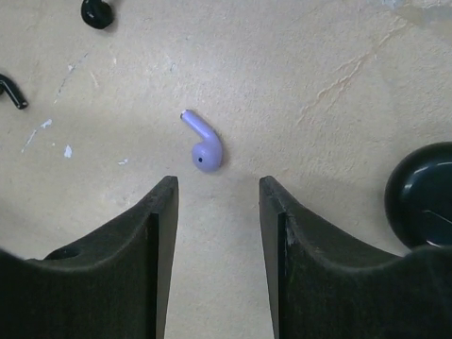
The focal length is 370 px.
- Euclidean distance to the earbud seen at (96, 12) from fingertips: 11 cm
